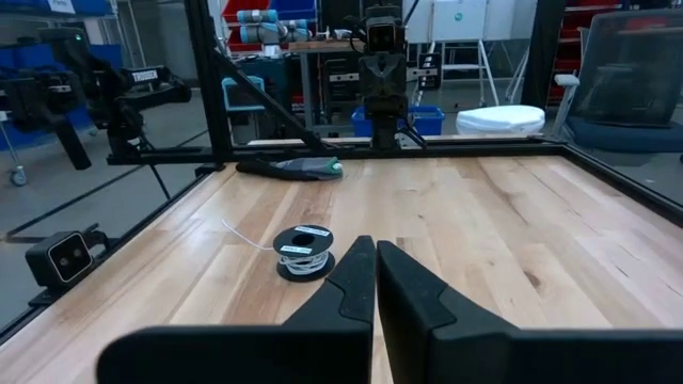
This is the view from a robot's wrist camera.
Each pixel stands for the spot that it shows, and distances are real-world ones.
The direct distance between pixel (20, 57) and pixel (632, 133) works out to 436 cm.
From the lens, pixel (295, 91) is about 272 cm away.
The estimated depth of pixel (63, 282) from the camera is 37 cm.
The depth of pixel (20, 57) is 285 cm.
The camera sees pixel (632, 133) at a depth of 172 cm.
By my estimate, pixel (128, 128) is 78 cm from the camera.
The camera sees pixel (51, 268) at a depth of 36 cm.
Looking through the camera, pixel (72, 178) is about 300 cm away.
